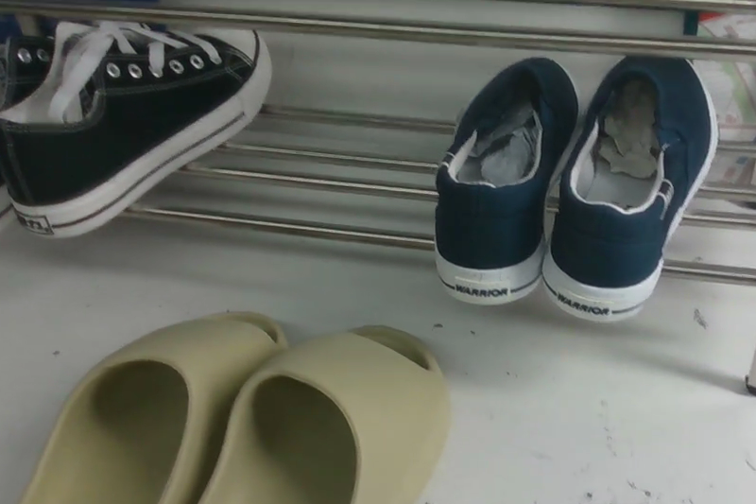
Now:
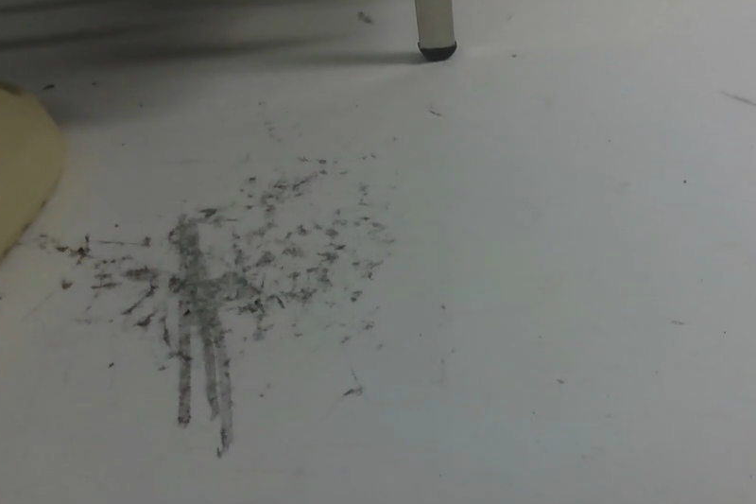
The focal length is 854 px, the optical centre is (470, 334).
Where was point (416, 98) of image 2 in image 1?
[736, 440]
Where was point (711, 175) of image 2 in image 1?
out of view
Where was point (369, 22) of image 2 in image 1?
[704, 325]
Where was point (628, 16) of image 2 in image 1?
out of view
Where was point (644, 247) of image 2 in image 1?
out of view
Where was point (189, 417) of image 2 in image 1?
out of view
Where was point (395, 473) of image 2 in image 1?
out of view
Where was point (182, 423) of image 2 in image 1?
out of view
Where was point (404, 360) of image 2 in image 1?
out of view
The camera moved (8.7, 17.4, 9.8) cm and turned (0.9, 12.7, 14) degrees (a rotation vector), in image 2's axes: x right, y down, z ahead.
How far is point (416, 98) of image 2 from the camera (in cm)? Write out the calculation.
Same point in image 1: (736, 440)
Lens distortion: small
Without the rotation = (736, 440) rotated by (-0.9, -12.7, -14) degrees = (559, 406)
Parallax in y = 406 − 98 = 308 px
Pixels from centre = 406 − 334 = 72 px
Depth = (focal length × move down − pixels from centre × move ahead) ÷ parallax = (854 × 17.4 − 72 × 9.8) ÷ 308 = (14859.6 − 705.6) ÷ 308 = 14154 ÷ 308 = 46.0 cm
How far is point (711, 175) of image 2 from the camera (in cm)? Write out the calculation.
Same point in image 1: out of view, so can't triangulate
Depth ≈ 38.8 cm
